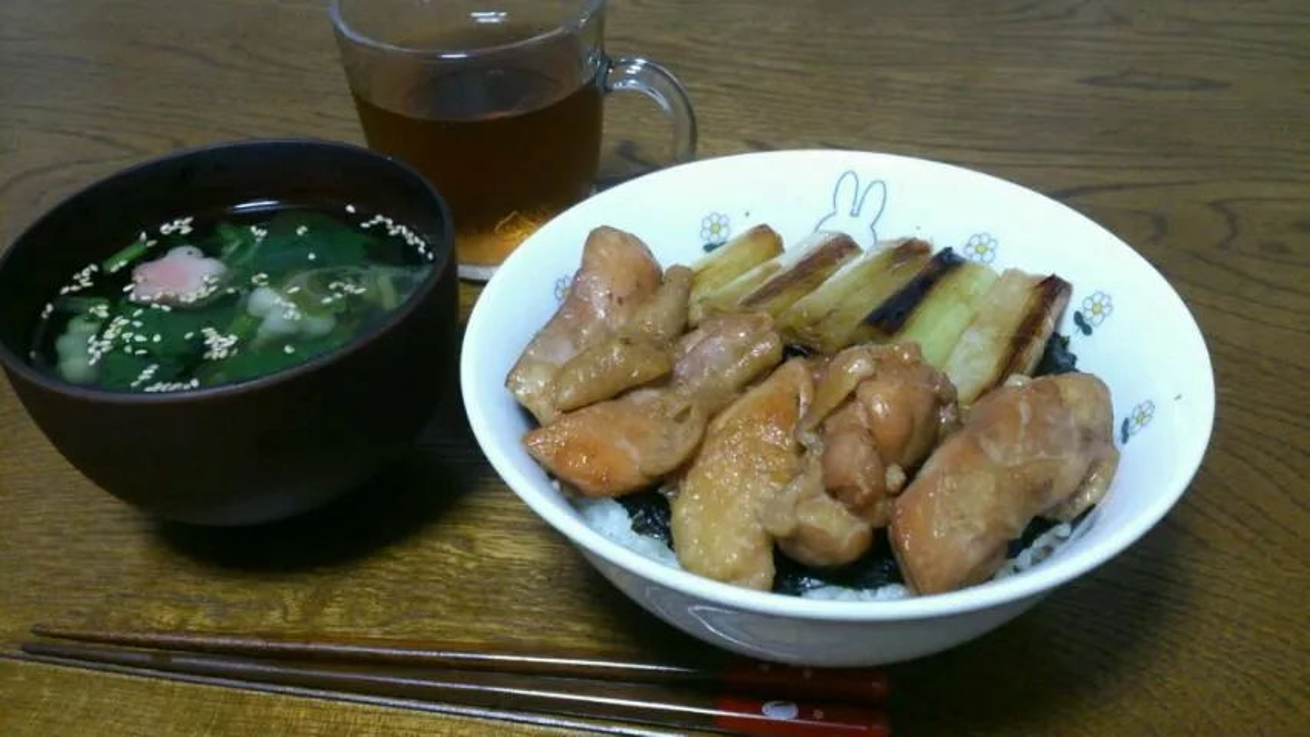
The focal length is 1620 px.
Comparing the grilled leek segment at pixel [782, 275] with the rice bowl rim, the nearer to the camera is the rice bowl rim.
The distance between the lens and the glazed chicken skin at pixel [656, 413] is 34.7 centimeters.
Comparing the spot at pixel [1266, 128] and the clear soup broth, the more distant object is the spot at pixel [1266, 128].
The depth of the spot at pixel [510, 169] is 44.4 centimeters.
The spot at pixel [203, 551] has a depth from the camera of 38.1 centimeters.
